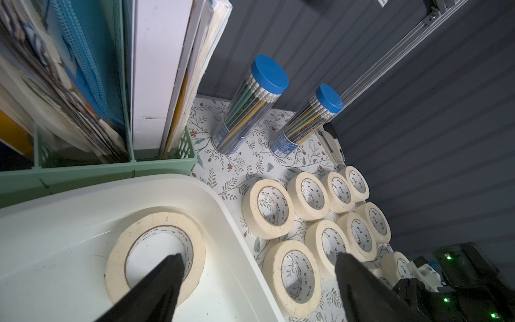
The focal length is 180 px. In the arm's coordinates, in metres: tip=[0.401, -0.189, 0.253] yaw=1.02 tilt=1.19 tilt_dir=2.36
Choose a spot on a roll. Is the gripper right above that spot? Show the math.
Roll: pixel (290, 267)
Where the gripper would land: (175, 292)
Gap right in the picture ≈ 0.214 m
Gap up in the picture ≈ 0.045 m
Picture right, in the arm's axes = (cos(yaw), sin(yaw)) = (cos(1.02), sin(1.02)) = (0.523, 0.852)
Picture up, in the arm's axes = (-sin(yaw), cos(yaw)) = (-0.852, 0.523)
Move = gap right · picture right + gap up · picture up = 0.214 · (0.523, 0.852) + 0.045 · (-0.852, 0.523) = (0.074, 0.206) m
Goal = tip + move = (0.401, -0.189) + (0.074, 0.206) = (0.475, 0.017) m
Length of the move = √(0.074² + 0.206²) = 0.219 m
Lined up (within 0.02 m)? 0.219 ≥ 0.02, so no
